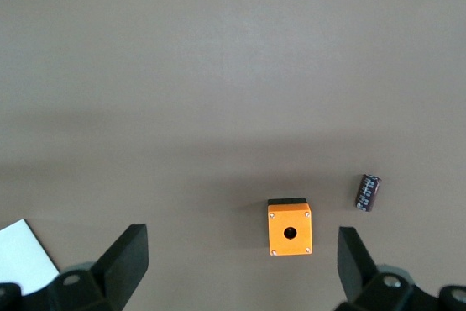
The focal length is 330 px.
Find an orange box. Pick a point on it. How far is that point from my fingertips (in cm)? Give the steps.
Where the fingertips would meet: at (246, 234), depth ≈ 16.4 cm
Orange box: at (288, 215), depth ≈ 54.7 cm
Ahead = object depth − fingertip depth = 54.7 − 16.4 = 38.3 cm
Right of the fingertips ≈ 4.6 cm
Down from the fingertips ≈ 10.7 cm
Straight-line distance = √(ahead² + right² + down²) = √(38.3² + 4.6² + 10.7²) = 40.0 cm
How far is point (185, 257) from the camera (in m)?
0.613
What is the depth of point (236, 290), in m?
0.622
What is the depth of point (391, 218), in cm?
61.2
